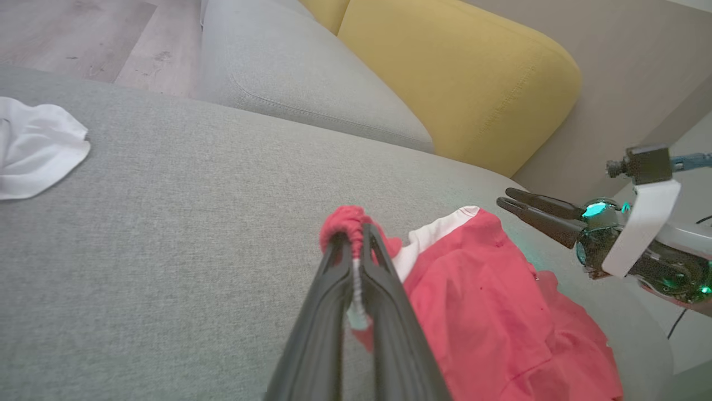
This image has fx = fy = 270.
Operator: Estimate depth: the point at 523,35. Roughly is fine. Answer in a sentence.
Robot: The camera is 67 cm from the point at 523,35.
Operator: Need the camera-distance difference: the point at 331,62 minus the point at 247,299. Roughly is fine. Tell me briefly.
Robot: Estimated 60 cm.
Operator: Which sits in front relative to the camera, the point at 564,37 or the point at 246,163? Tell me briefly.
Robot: Looks like the point at 246,163.
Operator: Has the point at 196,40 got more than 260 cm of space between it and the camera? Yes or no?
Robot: No
